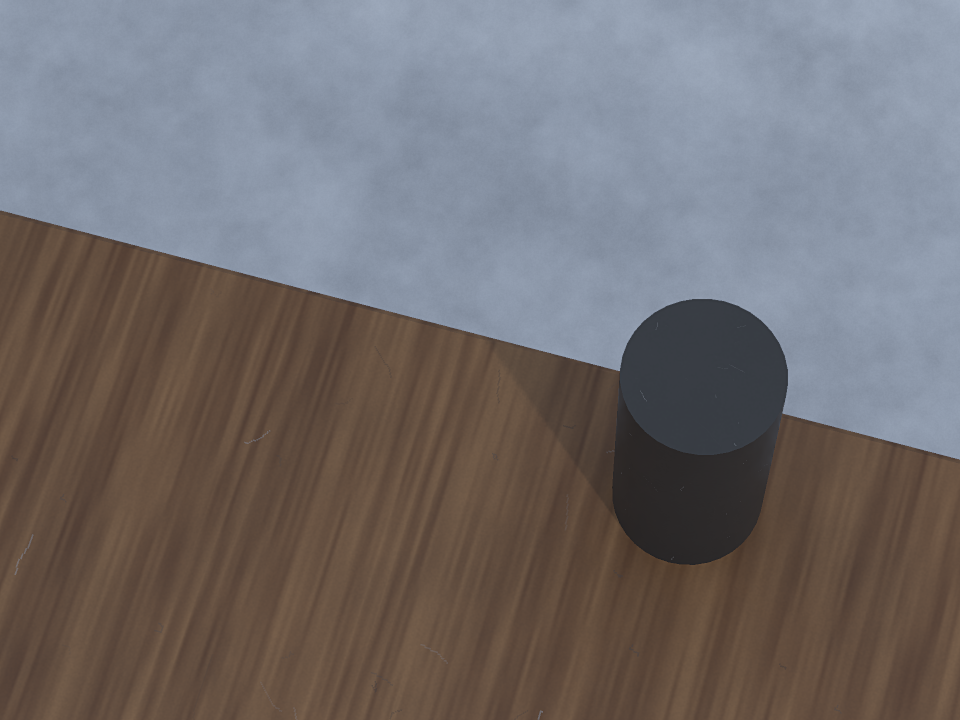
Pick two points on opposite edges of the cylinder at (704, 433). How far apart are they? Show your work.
Actual span ≈ 4.0 cm
Edge pixels: (617, 416), (774, 447)
Apparent span = √((774 − 617)² + (447 − 416)²) = 160 px
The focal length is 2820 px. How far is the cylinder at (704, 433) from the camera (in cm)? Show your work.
Distance from the camera = focal length × actual span / apparent span = 2820 × 4.0 / 160 = 70.5 cm
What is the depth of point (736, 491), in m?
0.721
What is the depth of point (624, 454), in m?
0.724
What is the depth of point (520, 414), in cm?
78.8
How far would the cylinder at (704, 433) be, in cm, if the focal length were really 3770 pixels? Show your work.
Distance from the camera = focal length × actual span / apparent span = 3770 × 4.0 / 160 = 94.2 cm
